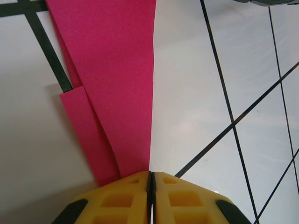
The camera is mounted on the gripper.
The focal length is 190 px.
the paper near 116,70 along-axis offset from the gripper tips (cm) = 1.4
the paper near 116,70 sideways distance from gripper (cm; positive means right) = -1.6
